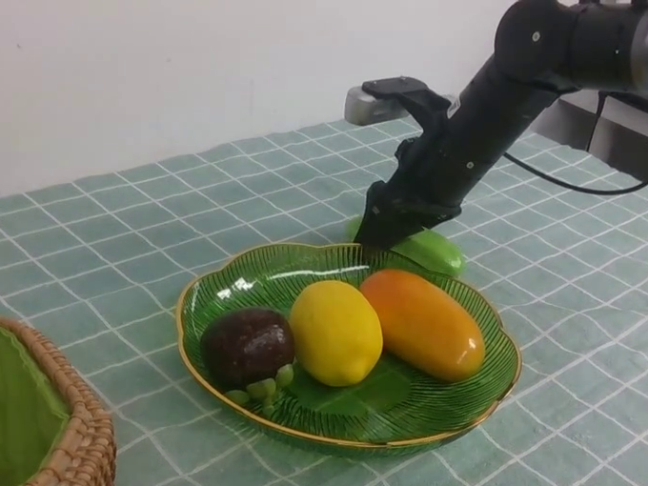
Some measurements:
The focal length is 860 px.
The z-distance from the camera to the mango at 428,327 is 60.3 cm.
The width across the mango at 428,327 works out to 5.8 cm.
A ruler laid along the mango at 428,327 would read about 10.4 cm.
